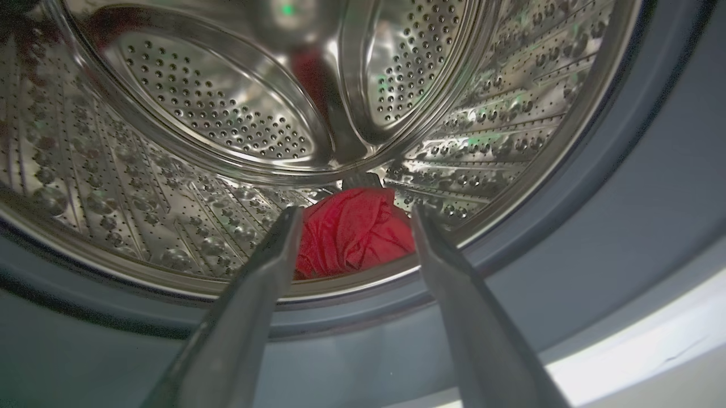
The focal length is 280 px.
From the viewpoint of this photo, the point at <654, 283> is 12.6 centimeters away.
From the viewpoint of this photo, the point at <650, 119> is 13.9 centimeters away.
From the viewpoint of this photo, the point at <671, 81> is 12.9 centimeters away.
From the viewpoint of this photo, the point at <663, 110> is 13.2 centimeters away.
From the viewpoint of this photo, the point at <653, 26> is 13.5 centimeters away.
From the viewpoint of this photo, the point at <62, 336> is 12.0 centimeters away.
